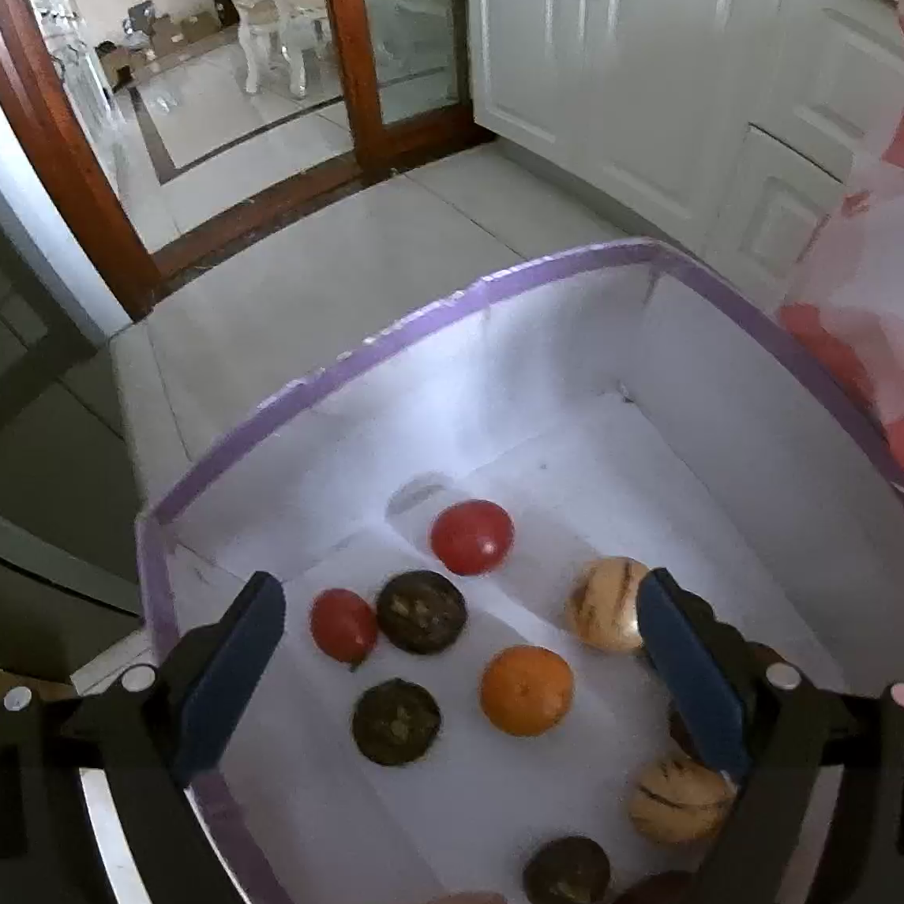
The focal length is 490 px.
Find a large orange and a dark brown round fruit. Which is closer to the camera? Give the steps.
Large orange: pixel (527, 685), depth ≈ 17.5 cm
Dark brown round fruit: pixel (422, 613), depth ≈ 19.8 cm
Compare the depths: 17.5 < 19.8
Closer to the camera: large orange
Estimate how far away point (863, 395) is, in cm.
12.9
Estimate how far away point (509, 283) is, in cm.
17.2
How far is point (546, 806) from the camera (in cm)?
17.3
